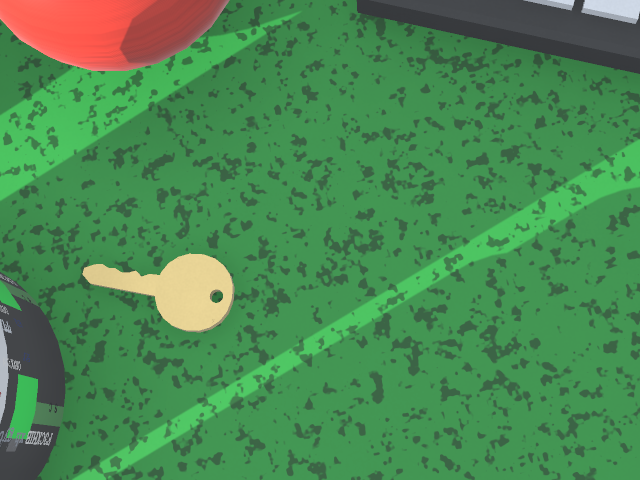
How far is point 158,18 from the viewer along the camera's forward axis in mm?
256

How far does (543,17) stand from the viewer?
0.284 meters

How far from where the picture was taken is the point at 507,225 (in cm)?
28.5

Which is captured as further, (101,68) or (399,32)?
(399,32)

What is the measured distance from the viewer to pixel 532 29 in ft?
0.933

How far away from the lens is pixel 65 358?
0.931 feet

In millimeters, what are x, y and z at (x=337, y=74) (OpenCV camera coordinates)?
(5, -52, 299)

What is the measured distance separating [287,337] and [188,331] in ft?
0.096

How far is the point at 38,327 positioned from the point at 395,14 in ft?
0.465

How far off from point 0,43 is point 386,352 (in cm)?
15.9

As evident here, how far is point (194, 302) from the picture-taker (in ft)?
0.924

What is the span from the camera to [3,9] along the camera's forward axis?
0.846ft

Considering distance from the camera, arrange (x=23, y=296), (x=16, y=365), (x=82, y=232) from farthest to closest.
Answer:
(x=82, y=232) > (x=23, y=296) > (x=16, y=365)

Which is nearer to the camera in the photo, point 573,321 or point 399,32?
point 573,321

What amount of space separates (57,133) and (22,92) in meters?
0.019

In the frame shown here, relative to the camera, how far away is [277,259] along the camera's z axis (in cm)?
28.7

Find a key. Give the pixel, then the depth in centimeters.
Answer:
(177, 289), 28.3 centimeters

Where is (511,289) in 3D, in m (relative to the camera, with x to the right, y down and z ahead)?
(0.056, 0.015, 0.280)
